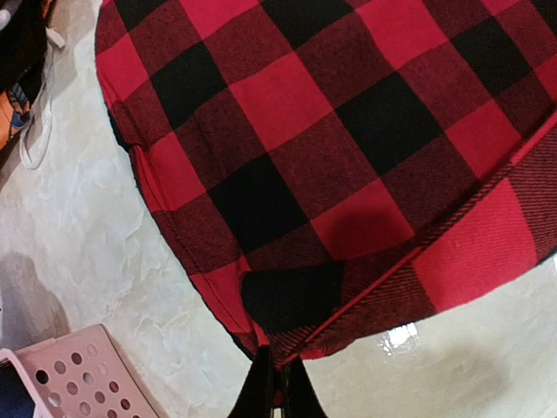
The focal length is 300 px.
Input: How far is pixel (173, 124) from where the picture was taken?
(1) 11 cm (2) 32 cm (3) 22 cm (4) 16 cm
Output: 4
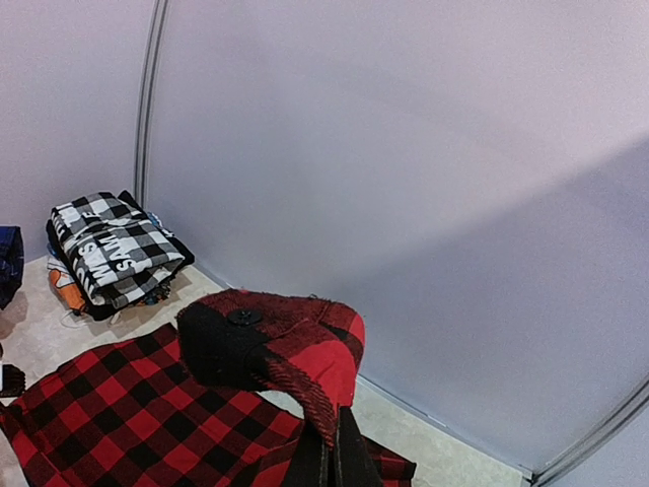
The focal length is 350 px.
Input: How far is pixel (330, 81) from where the picture was taken?
(1) 81 cm (2) 51 cm
Output: 2
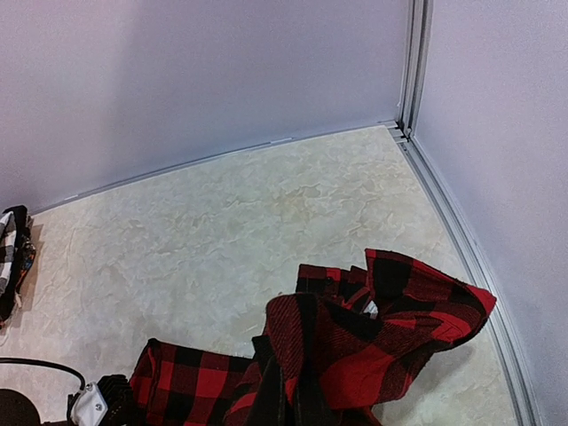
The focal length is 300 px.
Input: How far is pixel (122, 51) from where the picture was taken?
(1) 23 cm (2) 39 cm (3) 69 cm
Output: 2
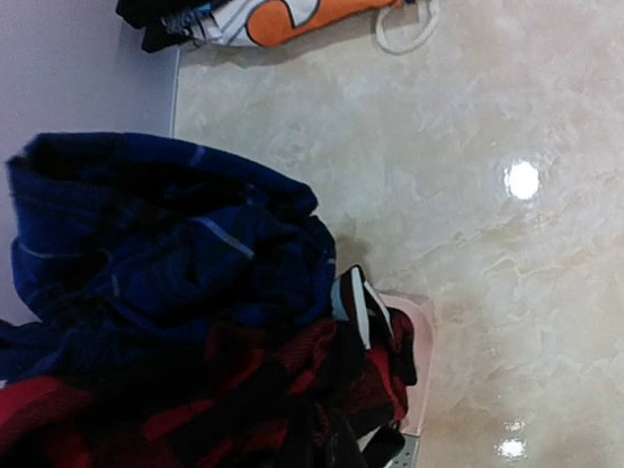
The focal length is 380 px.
Input: How far is pixel (199, 240) from where the picture was taken?
(1) 24 cm (2) 12 cm
Output: 2
